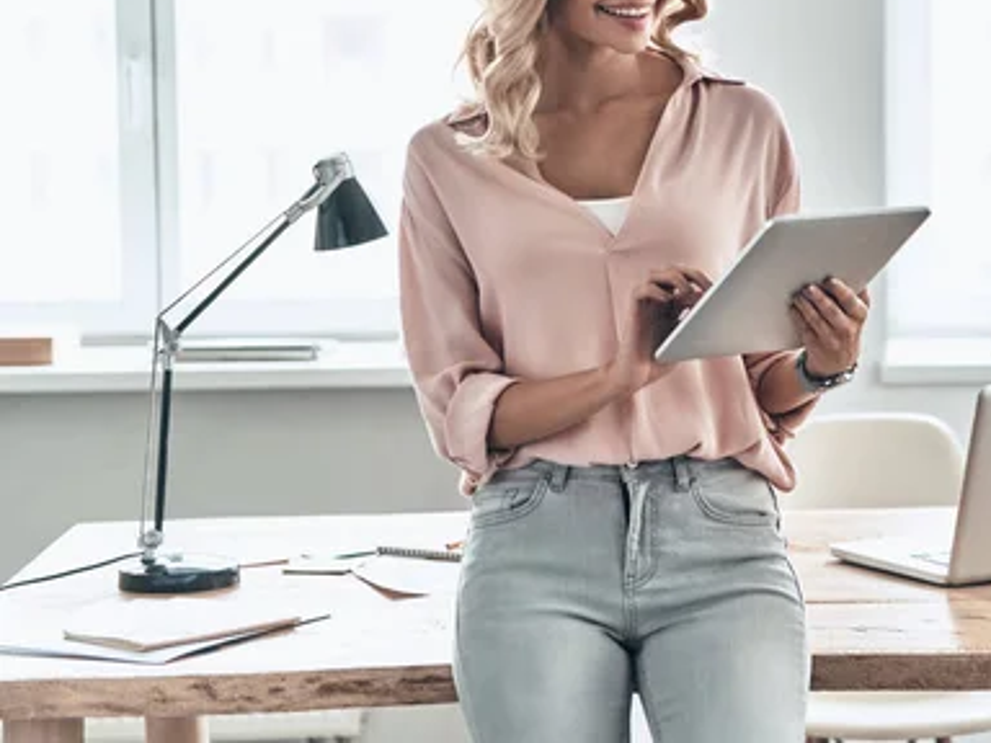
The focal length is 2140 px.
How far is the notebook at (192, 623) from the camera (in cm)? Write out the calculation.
Endpoints: (70, 618), (323, 612)
Actual size ≈ 27.8 cm
Size in pixels = √((323 − 70)² + (618 − 612)²) = 253 px
Depth = focal length × actual size ÷ size in pixels = 2140 × 27.8 ÷ 253 = 235.1 cm
